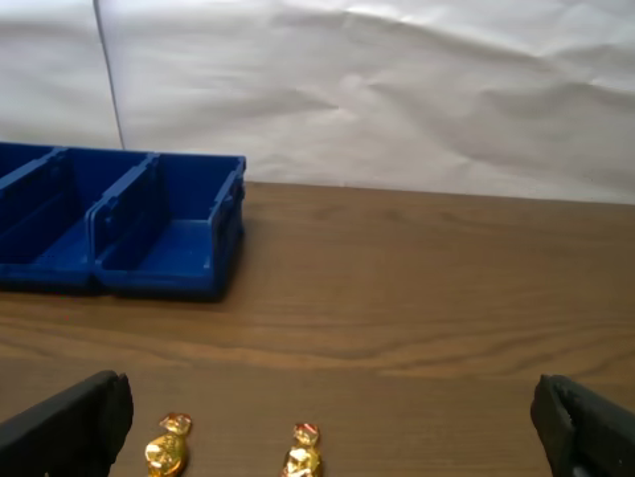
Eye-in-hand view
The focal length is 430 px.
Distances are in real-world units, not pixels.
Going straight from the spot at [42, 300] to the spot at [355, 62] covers 16.4 inches.
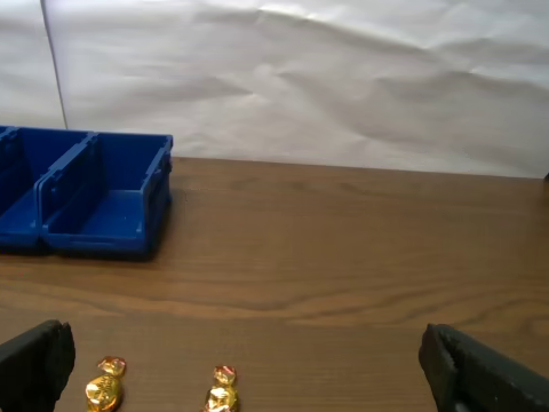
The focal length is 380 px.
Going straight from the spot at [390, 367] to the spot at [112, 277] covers 10.0 inches.
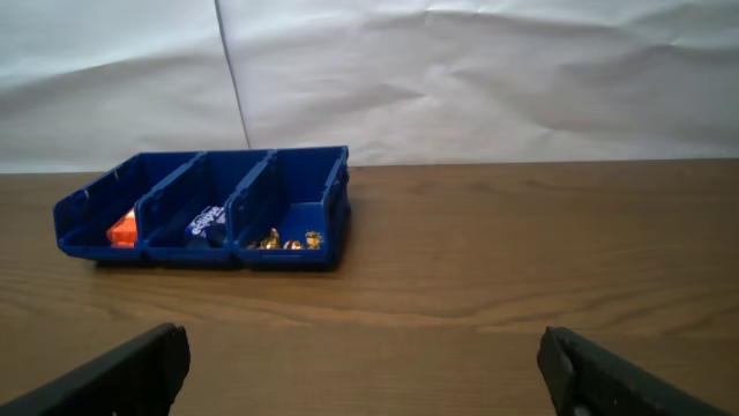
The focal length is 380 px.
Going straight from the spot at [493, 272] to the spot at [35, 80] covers 30.4 inches.
